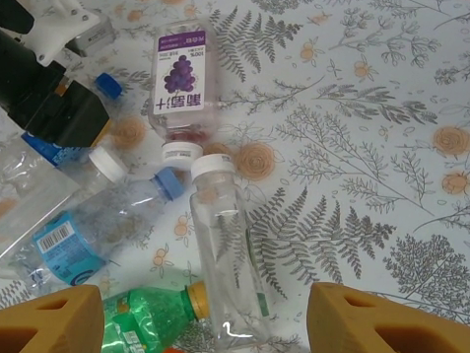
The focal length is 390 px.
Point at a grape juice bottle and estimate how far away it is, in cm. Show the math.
Position in the image: (183, 103)
Edges: (151, 95), (217, 95)
Apparent size = 217 - 151 = 66 px
Real size ≈ 6.7 cm
Distance = focal length · real size / apparent size = 390 · 6.7 / 66 = 39.6 cm
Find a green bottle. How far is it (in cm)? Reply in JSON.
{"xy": [146, 319], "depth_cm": 31.3}
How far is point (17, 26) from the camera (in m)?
0.313
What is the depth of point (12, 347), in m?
0.072
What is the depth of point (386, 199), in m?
0.340
